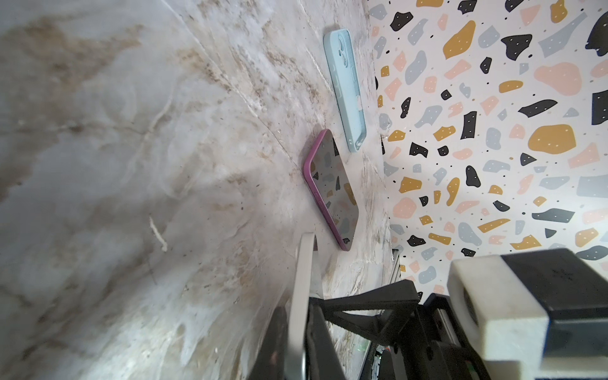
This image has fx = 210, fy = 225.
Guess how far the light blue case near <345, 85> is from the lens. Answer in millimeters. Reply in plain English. 294mm.
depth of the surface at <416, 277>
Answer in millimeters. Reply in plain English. Roughly 616mm.
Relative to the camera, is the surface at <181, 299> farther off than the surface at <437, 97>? Nope
